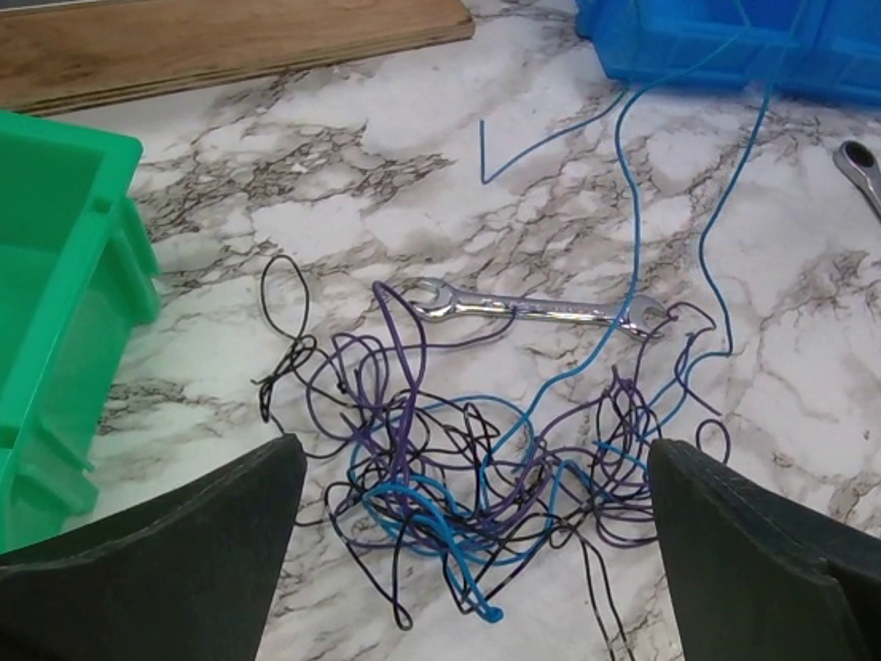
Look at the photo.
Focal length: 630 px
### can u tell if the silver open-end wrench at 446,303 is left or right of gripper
left

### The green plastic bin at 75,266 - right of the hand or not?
Nope.

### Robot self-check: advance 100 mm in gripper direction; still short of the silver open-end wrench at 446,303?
Yep.

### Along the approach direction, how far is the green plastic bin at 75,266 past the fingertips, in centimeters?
8.1

